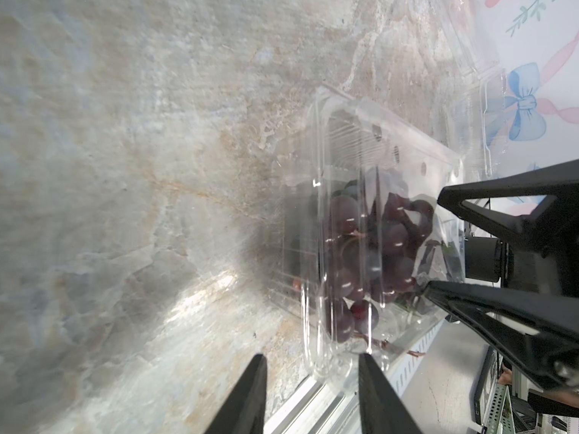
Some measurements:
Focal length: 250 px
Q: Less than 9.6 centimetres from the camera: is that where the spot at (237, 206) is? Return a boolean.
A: false
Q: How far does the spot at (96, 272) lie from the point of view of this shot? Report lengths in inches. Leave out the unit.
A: 4.4
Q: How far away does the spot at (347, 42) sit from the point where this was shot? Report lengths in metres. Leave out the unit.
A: 0.211
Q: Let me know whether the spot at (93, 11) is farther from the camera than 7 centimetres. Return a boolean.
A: true
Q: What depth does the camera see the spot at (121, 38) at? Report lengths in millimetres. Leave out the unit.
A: 115
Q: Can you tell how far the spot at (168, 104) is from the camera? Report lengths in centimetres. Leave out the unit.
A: 12.7
